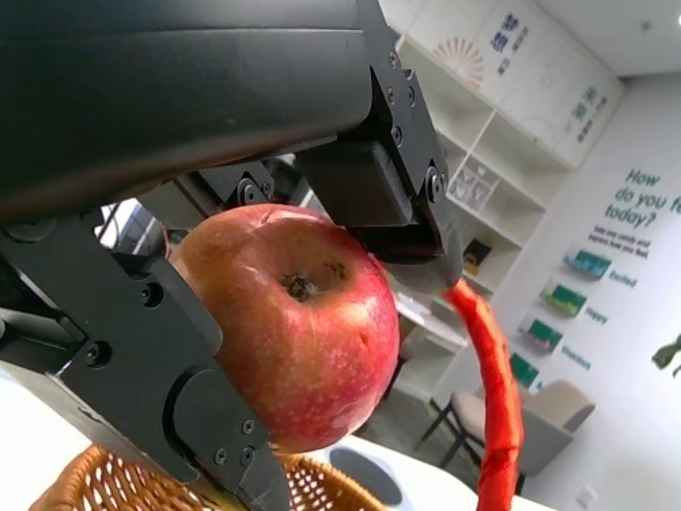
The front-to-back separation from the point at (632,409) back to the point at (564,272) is 0.87 meters.
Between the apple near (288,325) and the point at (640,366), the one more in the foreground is the apple near (288,325).
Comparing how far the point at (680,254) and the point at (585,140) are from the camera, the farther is the point at (585,140).
